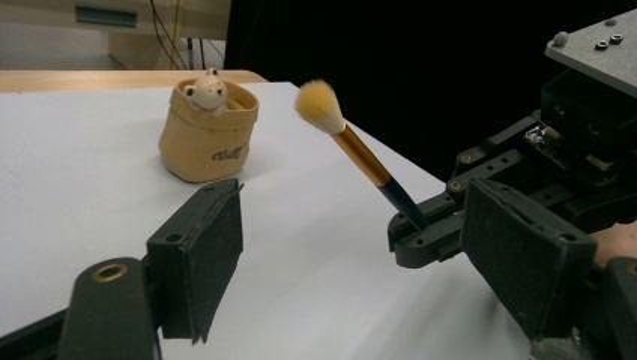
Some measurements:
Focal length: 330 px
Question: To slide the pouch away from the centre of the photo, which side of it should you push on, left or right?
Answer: right

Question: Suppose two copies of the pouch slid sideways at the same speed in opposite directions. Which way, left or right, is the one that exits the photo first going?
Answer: left

